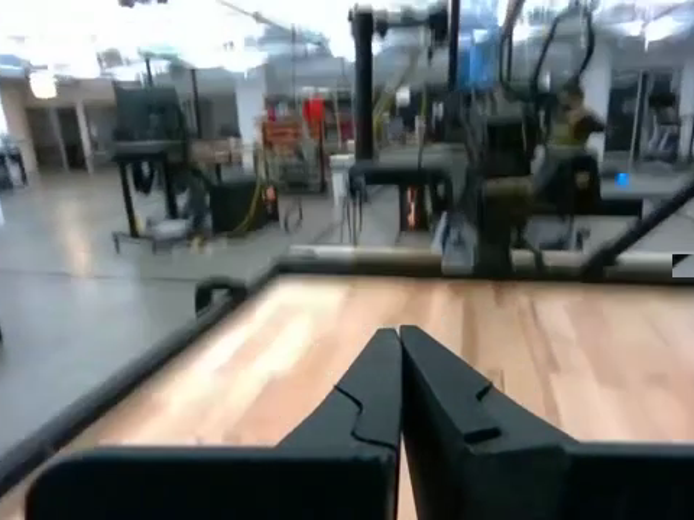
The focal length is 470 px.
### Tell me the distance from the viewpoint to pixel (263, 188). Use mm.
4898 millimetres

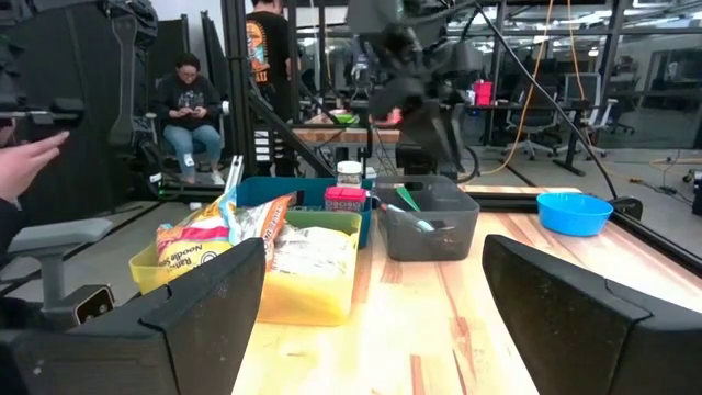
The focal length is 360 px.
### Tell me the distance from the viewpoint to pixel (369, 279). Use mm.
486 millimetres

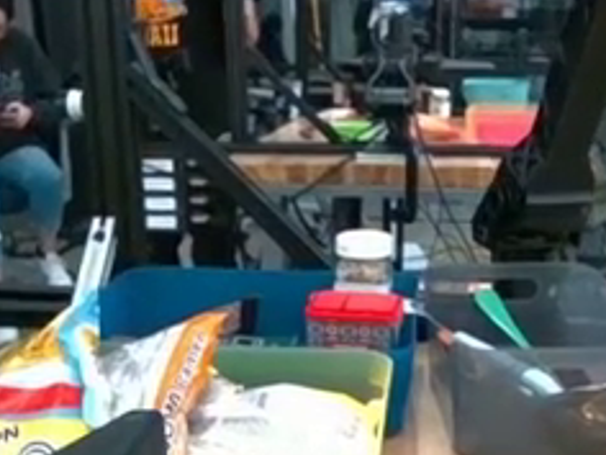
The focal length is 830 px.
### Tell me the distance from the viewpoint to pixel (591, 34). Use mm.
575 millimetres

